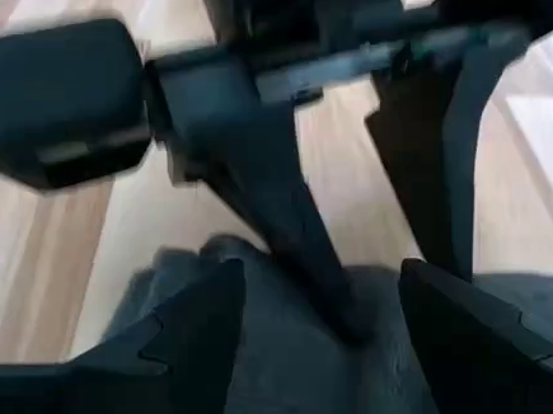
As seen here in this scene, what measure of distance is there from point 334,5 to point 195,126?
0.190ft

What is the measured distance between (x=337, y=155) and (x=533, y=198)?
9.9cm

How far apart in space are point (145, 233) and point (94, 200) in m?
0.03

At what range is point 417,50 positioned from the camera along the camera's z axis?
14.0 centimetres

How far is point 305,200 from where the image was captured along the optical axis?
4.85 inches

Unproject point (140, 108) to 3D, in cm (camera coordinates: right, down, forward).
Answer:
(-3.4, -2.5, 10.5)

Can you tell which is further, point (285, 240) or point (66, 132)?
point (285, 240)

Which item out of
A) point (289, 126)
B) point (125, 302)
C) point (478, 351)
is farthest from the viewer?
point (125, 302)

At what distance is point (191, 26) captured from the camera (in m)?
0.26

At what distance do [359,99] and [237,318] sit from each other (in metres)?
0.17

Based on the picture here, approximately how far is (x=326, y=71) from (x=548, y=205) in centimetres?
13.9

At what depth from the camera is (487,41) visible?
0.14 meters

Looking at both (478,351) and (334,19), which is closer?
(478,351)

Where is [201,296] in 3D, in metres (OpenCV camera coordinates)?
(-0.014, 0.017, 0.079)

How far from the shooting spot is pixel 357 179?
200 mm

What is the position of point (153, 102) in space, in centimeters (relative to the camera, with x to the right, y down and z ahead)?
(-3.3, -2.8, 11.2)

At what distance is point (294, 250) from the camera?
0.12 meters

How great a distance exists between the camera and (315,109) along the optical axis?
227mm

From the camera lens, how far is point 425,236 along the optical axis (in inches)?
6.17

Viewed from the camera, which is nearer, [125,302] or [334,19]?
[334,19]

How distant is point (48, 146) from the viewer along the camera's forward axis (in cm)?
9.7

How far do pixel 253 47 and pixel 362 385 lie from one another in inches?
4.33

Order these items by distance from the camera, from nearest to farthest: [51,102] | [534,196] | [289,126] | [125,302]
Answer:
[51,102], [289,126], [125,302], [534,196]
